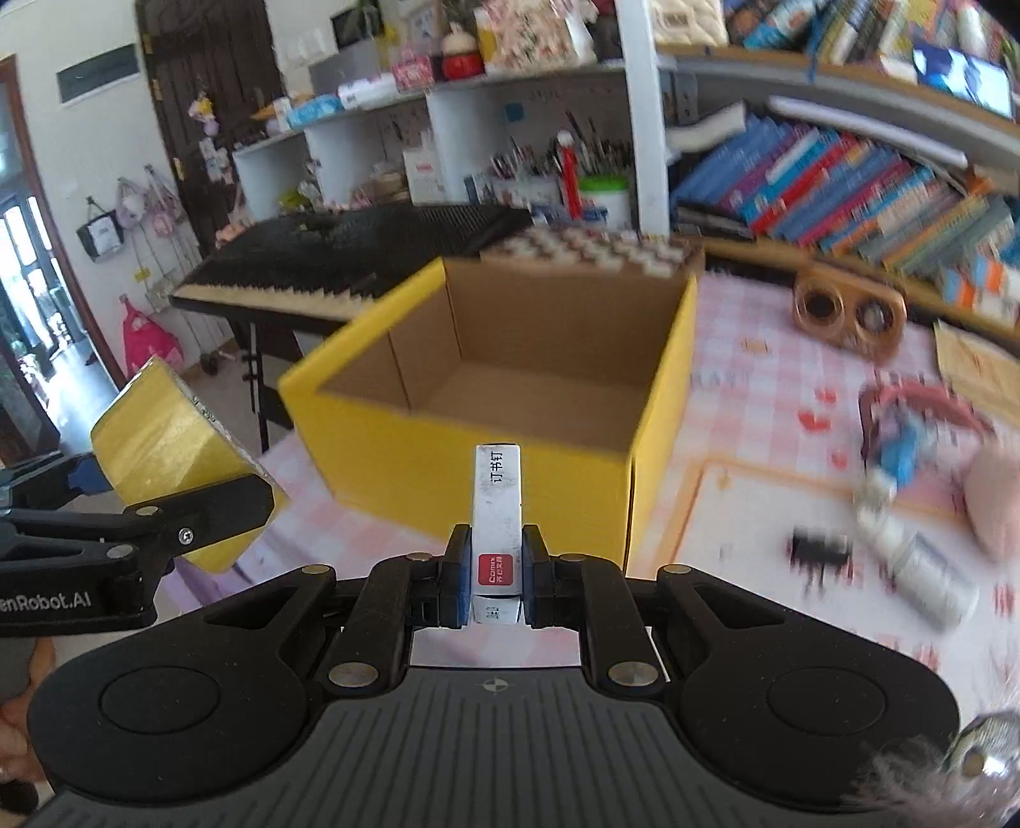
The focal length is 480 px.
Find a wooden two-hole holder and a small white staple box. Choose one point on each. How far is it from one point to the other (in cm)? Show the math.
Wooden two-hole holder: at (848, 313), depth ≈ 40.1 cm
Small white staple box: at (498, 504), depth ≈ 13.6 cm
Offset in the image plane ≈ 41.2 cm
Depth offset = 40.1 - 13.6 = 26.5 cm
Distance = √(offset in the image plane² + depth offset²) = √(41.2² + 26.5²) = 49.0 cm
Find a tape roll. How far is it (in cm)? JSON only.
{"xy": [166, 446], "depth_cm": 13.3}
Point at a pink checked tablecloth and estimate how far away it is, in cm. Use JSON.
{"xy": [765, 408], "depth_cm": 38.5}
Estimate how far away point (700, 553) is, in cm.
28.9
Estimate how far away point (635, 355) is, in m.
0.406
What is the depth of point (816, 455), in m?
0.331
